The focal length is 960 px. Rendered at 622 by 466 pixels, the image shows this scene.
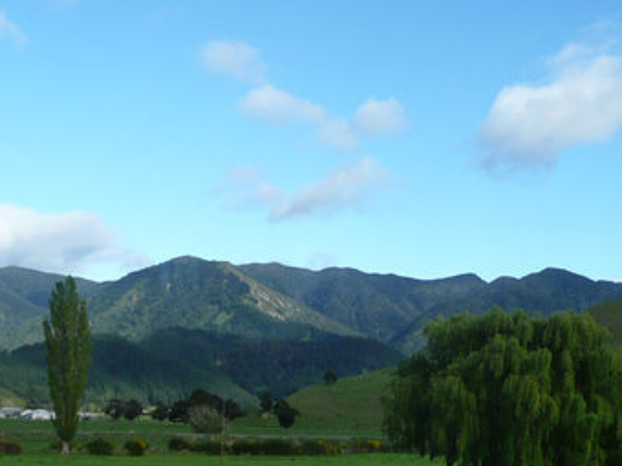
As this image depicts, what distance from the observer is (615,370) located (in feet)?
129

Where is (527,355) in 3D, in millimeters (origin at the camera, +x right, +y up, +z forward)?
(8721, -4965, 38392)

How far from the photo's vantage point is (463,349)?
41697mm

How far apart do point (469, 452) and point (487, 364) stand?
3.54 m

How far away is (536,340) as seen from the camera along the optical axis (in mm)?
40484

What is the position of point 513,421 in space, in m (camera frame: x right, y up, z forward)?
(7.84, -7.33, 37.02)

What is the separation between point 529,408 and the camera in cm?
3662

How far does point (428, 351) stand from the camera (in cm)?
4316

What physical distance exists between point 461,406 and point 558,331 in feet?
19.3

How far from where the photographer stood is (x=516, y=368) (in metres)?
38.1

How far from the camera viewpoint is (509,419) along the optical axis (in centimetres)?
3715

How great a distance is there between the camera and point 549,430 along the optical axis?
36.9 meters

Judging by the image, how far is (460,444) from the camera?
3744 cm

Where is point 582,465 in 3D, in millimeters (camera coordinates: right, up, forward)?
(10447, -8964, 36629)

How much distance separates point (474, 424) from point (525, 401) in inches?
88.0
